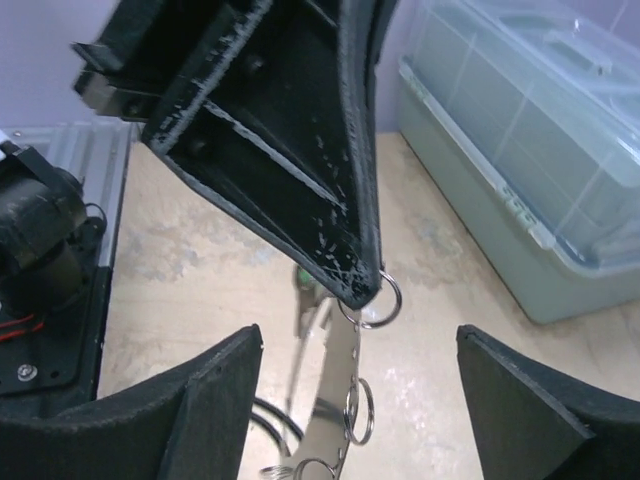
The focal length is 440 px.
| point [529, 93] compared to point [176, 208], nearer | point [529, 93] |
| camera depth of point [372, 219] (inches) | 5.4 |
| point [321, 33] ↔ point [505, 420] distance (inches) | 4.3 |
| measured depth of point [302, 131] (inches) | 5.2 |
| point [321, 33] depth (from camera) (inches) | 4.7 |
